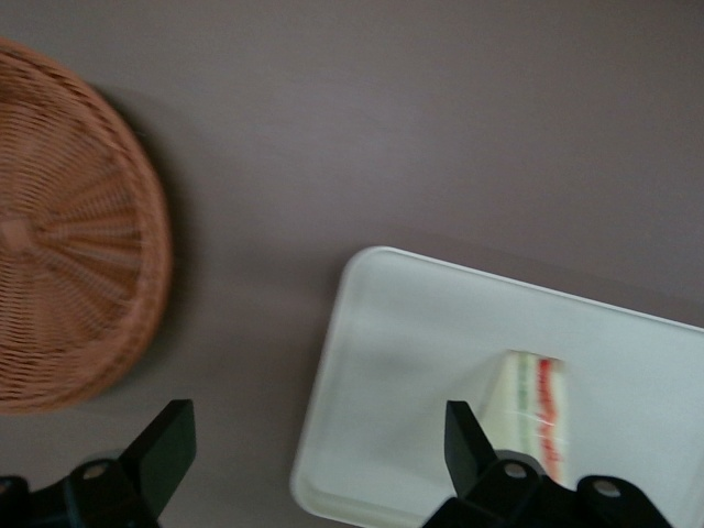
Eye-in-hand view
<question>Give the depth of the spot at pixel <381, 349> relative to the camera.</question>
<answer>That's 38.0 centimeters.</answer>
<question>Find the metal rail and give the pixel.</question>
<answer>There isn't a metal rail in this view.</answer>
<question>How far from the camera would you say the spot at pixel <308, 365> is?</question>
<answer>Roughly 38.6 centimeters.</answer>
<question>How far do you reckon the sandwich located at <534, 413> is from the spot at pixel <87, 292>?</question>
<answer>Estimated: 38.3 centimeters.</answer>
<question>Range to the basket?</question>
<answer>Roughly 37.0 centimeters.</answer>
